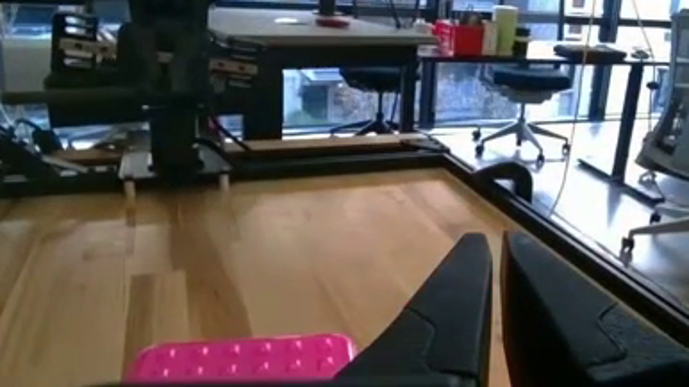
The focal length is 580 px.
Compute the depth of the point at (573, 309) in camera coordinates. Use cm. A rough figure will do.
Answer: 7cm.
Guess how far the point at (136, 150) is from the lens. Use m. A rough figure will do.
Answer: 0.81m.
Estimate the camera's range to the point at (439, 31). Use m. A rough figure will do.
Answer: 2.34m.
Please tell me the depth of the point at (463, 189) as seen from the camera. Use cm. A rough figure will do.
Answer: 77cm.
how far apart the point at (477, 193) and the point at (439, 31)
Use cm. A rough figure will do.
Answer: 173cm.
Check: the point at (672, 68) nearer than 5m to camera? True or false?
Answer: True.
